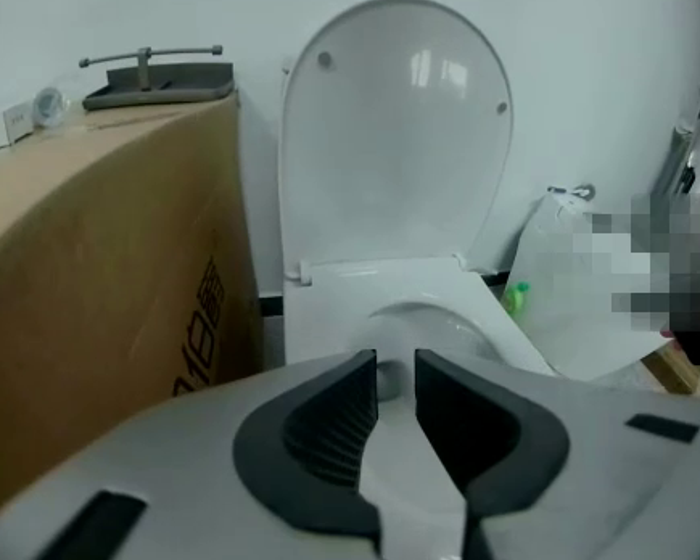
- the point at (509, 47) z-depth: 0.34 m
- the point at (396, 290) z-depth: 0.38 m
- the point at (428, 222) z-depth: 0.38 m
- the point at (311, 76) z-depth: 0.22 m
